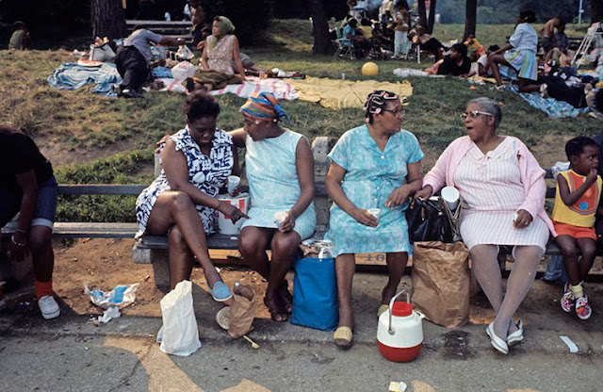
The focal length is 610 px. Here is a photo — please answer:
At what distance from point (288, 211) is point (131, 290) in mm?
1367

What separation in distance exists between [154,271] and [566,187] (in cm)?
301

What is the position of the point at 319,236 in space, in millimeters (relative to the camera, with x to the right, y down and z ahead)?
(127, 284, 4207)

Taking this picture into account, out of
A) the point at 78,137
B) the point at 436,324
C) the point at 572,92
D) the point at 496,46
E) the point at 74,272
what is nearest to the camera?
the point at 436,324

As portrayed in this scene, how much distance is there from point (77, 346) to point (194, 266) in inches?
54.8

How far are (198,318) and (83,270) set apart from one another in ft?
4.63

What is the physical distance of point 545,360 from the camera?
140 inches

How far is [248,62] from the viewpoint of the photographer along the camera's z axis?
10.7 metres

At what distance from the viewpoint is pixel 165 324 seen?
357 centimetres

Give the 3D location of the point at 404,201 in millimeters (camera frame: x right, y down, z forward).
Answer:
(684, 34, 4027)

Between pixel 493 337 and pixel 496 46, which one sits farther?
pixel 496 46

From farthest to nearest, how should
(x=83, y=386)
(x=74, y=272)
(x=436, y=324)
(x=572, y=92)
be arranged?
1. (x=572, y=92)
2. (x=74, y=272)
3. (x=436, y=324)
4. (x=83, y=386)

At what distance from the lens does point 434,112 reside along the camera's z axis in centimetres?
864

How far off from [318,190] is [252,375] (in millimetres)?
1522

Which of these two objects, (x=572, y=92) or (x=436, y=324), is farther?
(x=572, y=92)

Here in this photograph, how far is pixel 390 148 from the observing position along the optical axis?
411 cm

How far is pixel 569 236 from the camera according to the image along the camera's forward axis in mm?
4062

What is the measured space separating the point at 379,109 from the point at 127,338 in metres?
2.19

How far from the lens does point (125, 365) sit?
139 inches

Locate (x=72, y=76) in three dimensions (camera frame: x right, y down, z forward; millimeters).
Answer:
(-3680, -1912, 9750)

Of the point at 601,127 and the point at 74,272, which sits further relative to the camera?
the point at 601,127

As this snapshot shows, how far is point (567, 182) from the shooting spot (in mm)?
4207

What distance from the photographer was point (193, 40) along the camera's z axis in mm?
14953
